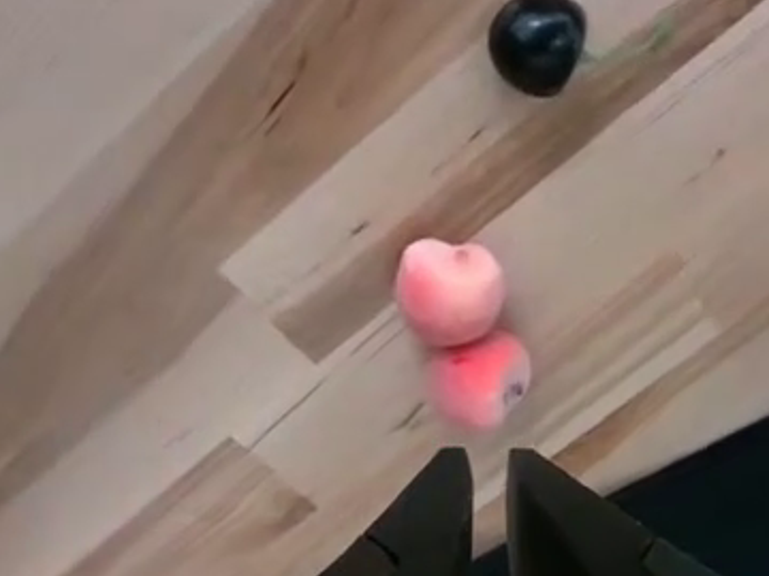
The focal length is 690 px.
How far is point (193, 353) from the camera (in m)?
0.216
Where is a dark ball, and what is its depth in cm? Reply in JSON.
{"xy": [539, 28], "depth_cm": 17.3}
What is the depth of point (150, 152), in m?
0.187
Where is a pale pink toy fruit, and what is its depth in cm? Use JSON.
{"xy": [447, 284], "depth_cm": 19.4}
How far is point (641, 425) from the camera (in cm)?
25.7
